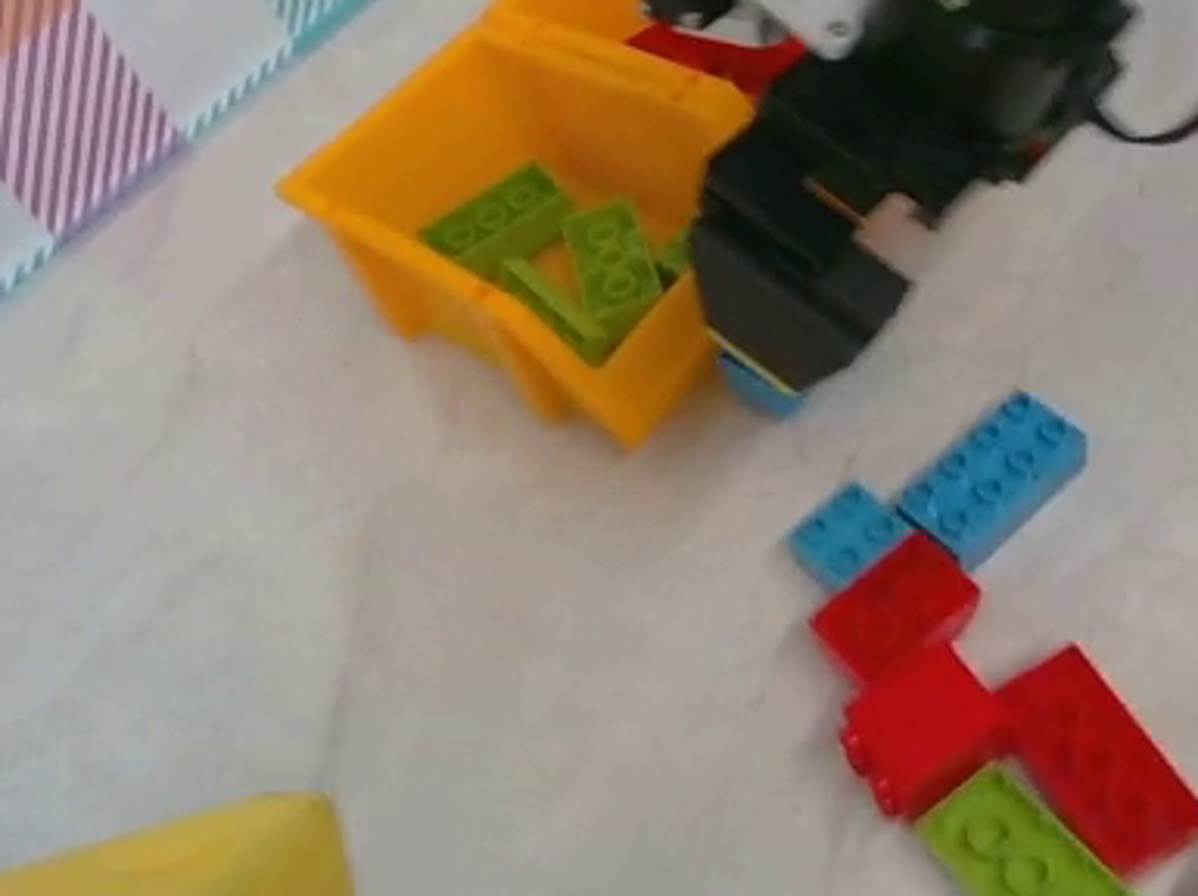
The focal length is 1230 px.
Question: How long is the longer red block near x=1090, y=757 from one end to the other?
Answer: 6.4 centimetres, roughly.

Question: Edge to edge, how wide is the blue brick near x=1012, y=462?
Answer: 3.6 centimetres or so.

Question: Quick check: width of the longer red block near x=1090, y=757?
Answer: My estimate is 3.3 centimetres.

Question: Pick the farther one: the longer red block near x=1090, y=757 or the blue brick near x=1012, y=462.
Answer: It would be the blue brick.

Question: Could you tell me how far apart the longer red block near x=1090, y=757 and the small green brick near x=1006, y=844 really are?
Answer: Close to 3.5 centimetres.

